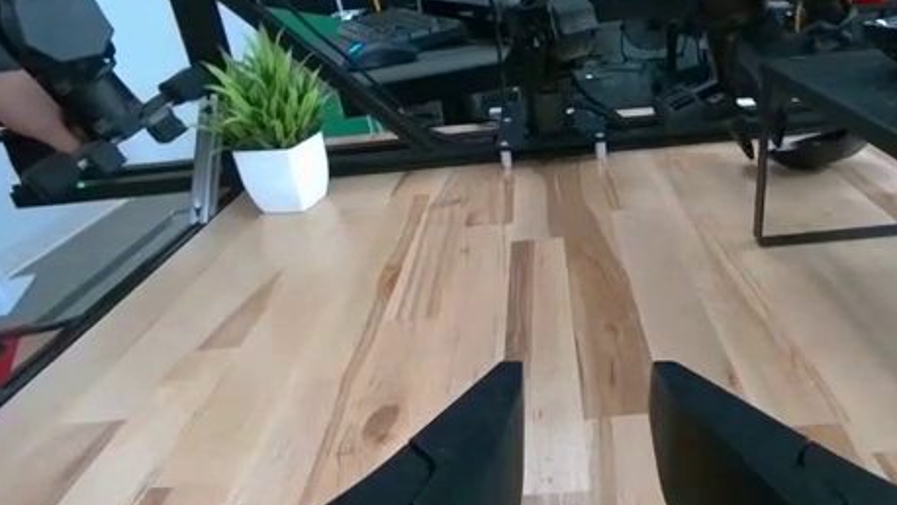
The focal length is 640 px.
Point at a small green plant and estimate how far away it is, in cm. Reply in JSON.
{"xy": [273, 92], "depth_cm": 58.3}
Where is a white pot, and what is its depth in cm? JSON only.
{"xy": [284, 177], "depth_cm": 62.0}
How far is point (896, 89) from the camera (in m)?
0.342
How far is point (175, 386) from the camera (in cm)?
39.9
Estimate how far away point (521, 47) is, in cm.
67.6
